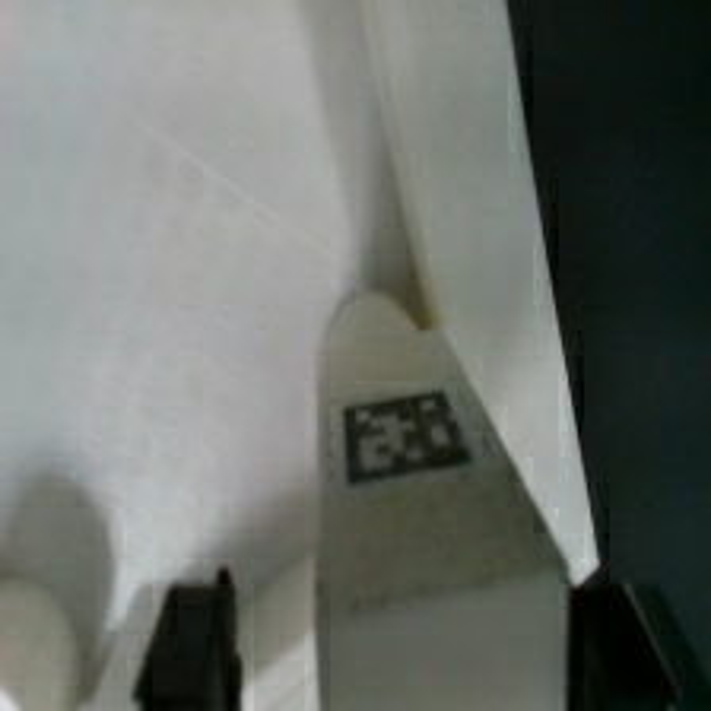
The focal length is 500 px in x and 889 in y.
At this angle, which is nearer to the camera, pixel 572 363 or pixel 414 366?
pixel 414 366

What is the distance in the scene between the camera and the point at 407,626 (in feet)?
0.198

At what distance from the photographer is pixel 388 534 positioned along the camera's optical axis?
69 millimetres

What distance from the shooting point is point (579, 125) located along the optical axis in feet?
0.476

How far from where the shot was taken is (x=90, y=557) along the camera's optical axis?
5.76 inches

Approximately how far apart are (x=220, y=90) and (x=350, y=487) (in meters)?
0.081

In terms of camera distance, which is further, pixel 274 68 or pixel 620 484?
pixel 620 484

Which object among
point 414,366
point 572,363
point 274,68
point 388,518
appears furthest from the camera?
point 572,363

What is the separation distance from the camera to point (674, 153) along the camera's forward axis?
0.149m

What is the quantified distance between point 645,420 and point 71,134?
0.573 feet

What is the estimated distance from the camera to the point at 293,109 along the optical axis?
0.440ft

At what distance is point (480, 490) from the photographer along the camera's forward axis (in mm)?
74

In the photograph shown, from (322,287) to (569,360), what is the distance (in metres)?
0.078

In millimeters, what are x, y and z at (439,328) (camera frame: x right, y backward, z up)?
(19, -122, 3)

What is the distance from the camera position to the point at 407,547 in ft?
0.220

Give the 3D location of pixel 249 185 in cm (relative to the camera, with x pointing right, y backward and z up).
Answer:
(-3.0, -13.6, 2.5)

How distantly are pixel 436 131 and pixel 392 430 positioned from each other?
0.145 feet

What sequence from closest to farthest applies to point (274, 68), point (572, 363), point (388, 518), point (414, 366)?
point (388, 518)
point (414, 366)
point (274, 68)
point (572, 363)

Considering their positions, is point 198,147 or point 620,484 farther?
point 620,484

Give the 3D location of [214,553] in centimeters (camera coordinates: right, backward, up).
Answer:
(-4.4, -15.0, -3.4)

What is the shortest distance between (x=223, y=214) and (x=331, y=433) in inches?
2.43

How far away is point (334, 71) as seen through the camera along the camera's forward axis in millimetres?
134

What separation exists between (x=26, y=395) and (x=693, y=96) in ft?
0.643
